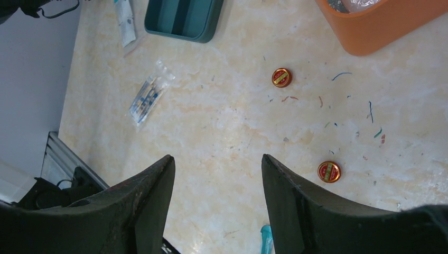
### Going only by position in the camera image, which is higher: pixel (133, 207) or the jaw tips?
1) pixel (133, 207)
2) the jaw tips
2

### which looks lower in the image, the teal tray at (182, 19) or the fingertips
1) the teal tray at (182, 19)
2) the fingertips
2

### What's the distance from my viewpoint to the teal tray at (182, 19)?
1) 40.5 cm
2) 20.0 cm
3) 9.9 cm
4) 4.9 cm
1

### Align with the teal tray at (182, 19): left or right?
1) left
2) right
1

